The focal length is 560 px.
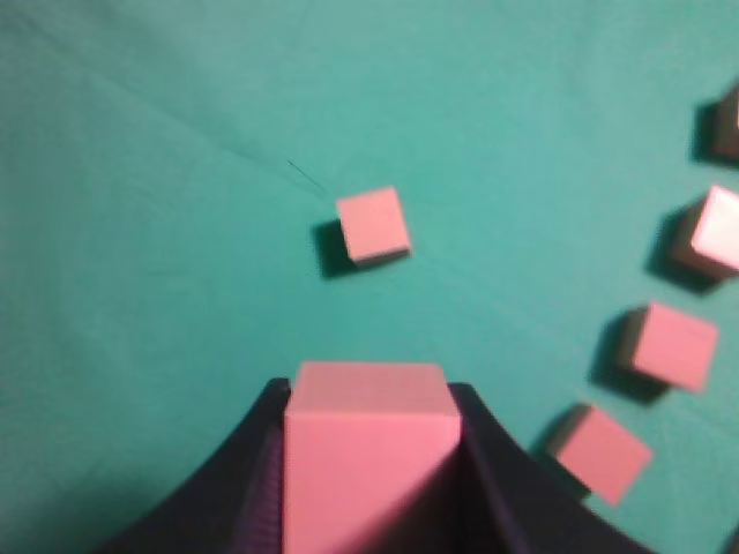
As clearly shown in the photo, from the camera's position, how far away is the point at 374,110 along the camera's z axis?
12.40 inches

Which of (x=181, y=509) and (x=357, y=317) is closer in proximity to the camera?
(x=181, y=509)

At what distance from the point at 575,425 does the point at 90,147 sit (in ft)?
0.992

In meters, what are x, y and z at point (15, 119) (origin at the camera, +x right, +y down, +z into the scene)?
(-0.213, -0.082, 0.342)

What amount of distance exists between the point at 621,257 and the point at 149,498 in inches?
10.85

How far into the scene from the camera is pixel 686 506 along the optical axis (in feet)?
0.901

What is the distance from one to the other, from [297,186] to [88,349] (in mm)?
145

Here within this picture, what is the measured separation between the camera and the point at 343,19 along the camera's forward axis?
0.324 meters

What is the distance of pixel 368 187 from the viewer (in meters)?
0.310

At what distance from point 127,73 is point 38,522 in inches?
10.01

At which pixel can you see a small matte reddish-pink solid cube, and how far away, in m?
(367, 443), 0.094 m

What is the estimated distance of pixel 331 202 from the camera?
1.021ft

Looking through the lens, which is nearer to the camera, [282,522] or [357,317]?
[282,522]

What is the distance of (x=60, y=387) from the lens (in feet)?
1.025

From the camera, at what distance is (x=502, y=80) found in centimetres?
31.4

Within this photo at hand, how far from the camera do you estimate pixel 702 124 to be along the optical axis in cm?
29.9

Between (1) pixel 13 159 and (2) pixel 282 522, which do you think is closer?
(2) pixel 282 522

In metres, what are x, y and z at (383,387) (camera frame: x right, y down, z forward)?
(0.002, 0.025, 0.108)
